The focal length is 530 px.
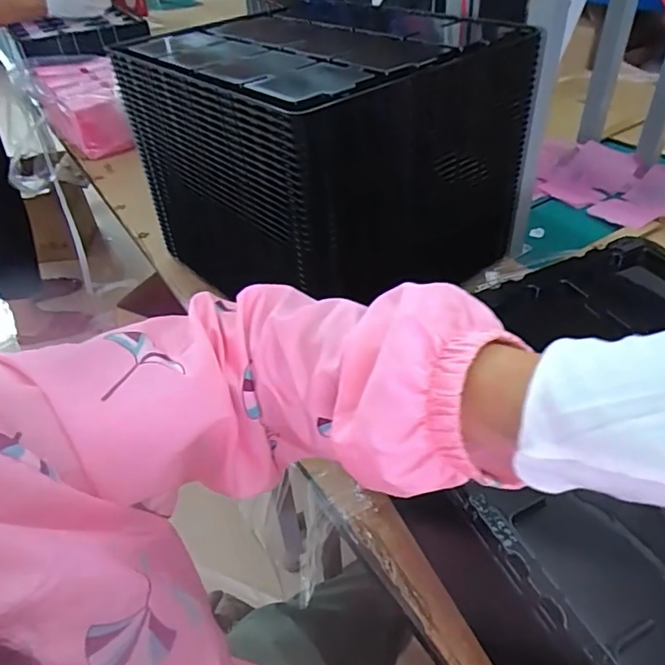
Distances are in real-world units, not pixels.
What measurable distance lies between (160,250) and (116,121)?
411 millimetres

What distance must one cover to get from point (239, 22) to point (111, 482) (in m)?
0.649

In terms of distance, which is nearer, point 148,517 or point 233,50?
point 148,517

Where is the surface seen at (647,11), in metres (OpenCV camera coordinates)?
(1.249, -1.275, 2.091)

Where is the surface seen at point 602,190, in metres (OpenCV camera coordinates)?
(0.458, -0.241, 0.894)

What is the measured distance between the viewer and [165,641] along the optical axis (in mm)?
236

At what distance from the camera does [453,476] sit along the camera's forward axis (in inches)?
8.80

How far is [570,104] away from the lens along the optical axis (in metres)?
1.209

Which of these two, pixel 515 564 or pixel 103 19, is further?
pixel 103 19

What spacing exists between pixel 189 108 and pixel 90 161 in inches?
26.32

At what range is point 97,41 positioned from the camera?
1.341 m

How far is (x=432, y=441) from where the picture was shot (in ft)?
0.677

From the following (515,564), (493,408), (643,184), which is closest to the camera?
(493,408)

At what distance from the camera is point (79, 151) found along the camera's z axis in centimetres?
108.4

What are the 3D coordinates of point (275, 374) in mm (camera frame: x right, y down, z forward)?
(-30, 22, 271)

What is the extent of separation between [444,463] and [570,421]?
6.5cm

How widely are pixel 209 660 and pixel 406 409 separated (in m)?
0.167

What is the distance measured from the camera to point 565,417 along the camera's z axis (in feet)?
0.529

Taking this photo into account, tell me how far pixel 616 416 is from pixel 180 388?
0.175m

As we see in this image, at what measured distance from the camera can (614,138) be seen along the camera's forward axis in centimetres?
101.1

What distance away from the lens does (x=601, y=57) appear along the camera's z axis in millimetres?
869

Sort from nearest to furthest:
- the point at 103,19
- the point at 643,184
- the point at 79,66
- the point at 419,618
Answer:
the point at 419,618
the point at 643,184
the point at 79,66
the point at 103,19
